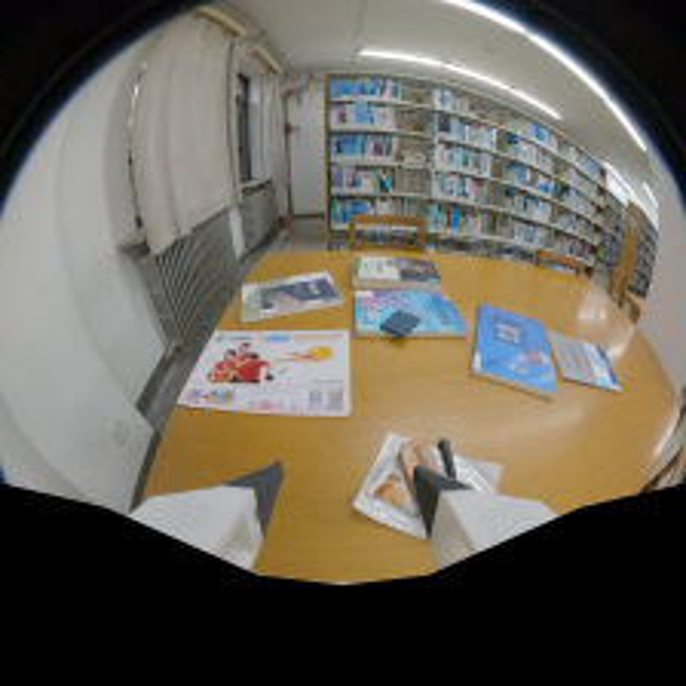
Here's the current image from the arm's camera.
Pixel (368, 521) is 0.0 cm above the work surface.
